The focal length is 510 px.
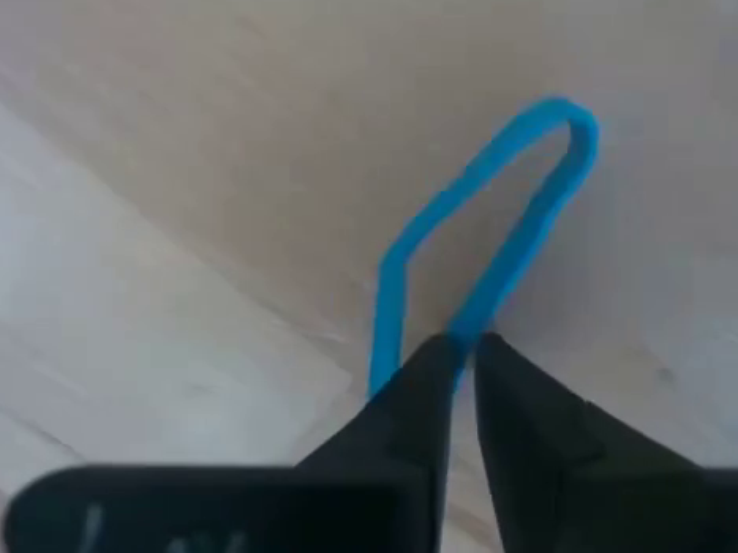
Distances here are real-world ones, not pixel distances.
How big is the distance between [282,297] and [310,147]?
0.030m

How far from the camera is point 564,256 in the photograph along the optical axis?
0.090 m

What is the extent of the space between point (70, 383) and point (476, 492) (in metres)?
0.093

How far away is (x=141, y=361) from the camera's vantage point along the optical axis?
0.113m

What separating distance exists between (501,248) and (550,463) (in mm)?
42

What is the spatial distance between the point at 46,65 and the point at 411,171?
0.216ft

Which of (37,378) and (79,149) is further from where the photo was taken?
(37,378)

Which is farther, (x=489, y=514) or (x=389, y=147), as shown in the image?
(x=489, y=514)

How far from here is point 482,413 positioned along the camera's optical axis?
90mm

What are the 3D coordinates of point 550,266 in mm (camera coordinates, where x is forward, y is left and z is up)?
(92, -33, 2)

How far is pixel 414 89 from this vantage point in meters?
0.084

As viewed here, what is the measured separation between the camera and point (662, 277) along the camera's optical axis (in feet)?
0.292

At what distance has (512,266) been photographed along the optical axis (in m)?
0.092

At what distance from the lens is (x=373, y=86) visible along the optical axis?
8.5 centimetres

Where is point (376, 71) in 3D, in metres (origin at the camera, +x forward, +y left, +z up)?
(0.084, -0.001, 0.034)

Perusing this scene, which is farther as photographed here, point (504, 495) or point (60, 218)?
point (60, 218)

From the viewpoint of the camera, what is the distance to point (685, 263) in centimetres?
8.7
